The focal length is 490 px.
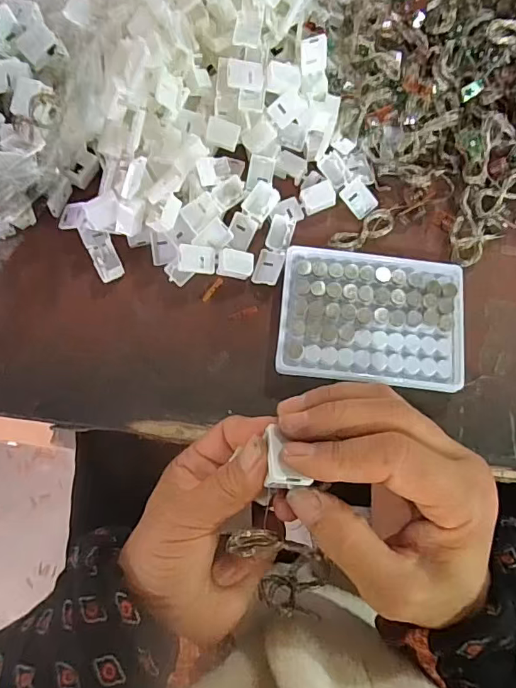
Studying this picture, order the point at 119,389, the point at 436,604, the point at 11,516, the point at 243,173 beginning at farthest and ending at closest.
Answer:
the point at 11,516 → the point at 243,173 → the point at 119,389 → the point at 436,604

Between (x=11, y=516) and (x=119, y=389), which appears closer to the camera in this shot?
(x=119, y=389)

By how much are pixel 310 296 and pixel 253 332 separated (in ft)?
0.16

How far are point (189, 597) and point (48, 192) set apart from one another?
0.30 m

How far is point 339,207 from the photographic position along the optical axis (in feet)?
1.29

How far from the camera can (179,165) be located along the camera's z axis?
1.135 ft

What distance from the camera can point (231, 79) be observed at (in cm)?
36.5

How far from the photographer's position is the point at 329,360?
34.5 cm

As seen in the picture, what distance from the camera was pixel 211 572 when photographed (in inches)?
9.38

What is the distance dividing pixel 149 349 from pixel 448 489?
22.9 cm

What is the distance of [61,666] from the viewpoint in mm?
218

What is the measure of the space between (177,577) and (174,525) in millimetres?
23

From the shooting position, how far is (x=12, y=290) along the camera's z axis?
36.3 cm

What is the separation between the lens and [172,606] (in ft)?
0.73

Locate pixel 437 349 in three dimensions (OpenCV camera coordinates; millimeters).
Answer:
(127, 4, 349)

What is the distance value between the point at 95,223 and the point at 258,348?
0.483 ft

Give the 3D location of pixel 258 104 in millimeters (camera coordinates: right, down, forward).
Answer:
(0, -181, 373)

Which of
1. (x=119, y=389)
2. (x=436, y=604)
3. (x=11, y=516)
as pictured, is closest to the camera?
(x=436, y=604)

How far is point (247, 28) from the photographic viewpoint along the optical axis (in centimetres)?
36.9

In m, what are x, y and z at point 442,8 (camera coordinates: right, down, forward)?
(0.145, -0.265, 0.390)

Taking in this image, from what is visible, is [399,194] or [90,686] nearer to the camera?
[90,686]

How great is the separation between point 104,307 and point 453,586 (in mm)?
283

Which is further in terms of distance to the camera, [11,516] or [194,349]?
[11,516]
